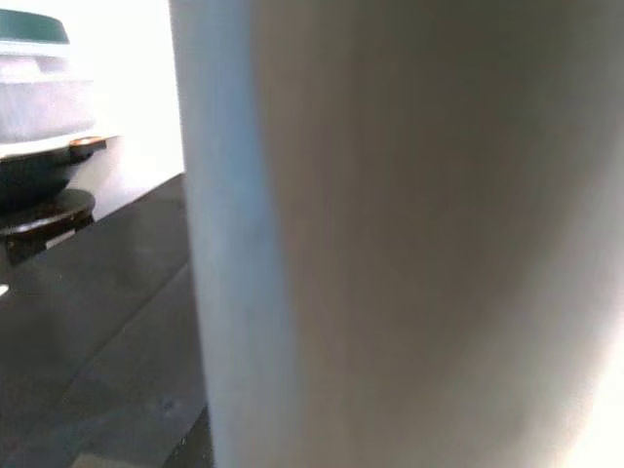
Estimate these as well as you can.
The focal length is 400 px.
Operator: Depth to the leg at (391, 235), please. No need to be exact.
Robot: approx. 6 cm
Operator: If I'm looking through this camera, how far away is the spot at (218, 318)? No need to be exact.
Robot: approx. 8 cm
Operator: How far away does the spot at (602, 408) sit from the point where this was shot? No need to be exact.
Robot: approx. 8 cm
